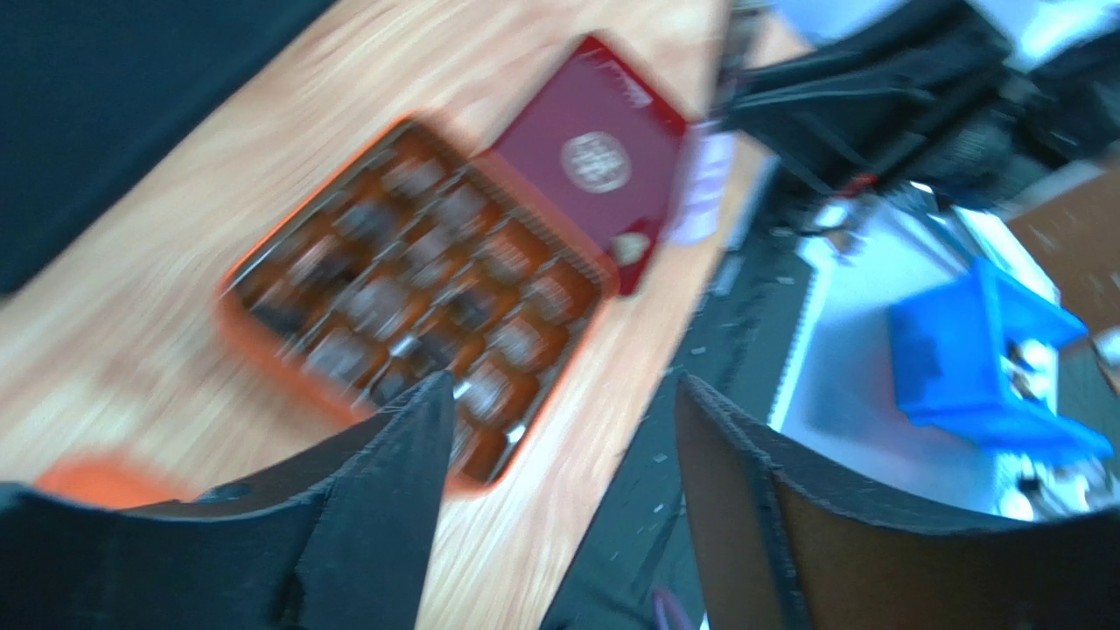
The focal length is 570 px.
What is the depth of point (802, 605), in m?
0.07
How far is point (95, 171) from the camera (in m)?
0.31
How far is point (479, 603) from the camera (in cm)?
35.4
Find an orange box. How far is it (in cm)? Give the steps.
Location: (433, 269)
Endpoints: (361, 150), (594, 323)
Apparent size = sqrt((594 - 361)^2 + (323 - 150)^2) = 290 px
True size: about 18.3 cm
Distance from the camera = focal length * true size / apparent size = 570 * 18.3 / 290 = 36.0 cm
